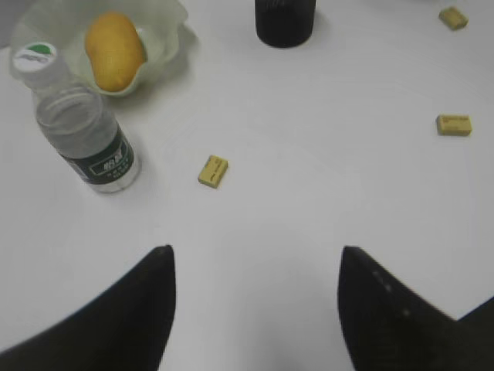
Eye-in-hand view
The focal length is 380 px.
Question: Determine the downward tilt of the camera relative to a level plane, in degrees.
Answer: approx. 62 deg

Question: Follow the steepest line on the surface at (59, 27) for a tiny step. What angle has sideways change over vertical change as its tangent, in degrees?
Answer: approx. 27 deg

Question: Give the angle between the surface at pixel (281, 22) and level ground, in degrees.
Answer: approx. 90 deg

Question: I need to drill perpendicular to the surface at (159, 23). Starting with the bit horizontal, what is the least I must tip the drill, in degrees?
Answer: approx. 37 deg

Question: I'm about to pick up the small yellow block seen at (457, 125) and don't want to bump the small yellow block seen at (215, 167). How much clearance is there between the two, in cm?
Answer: approx. 23.3 centimeters

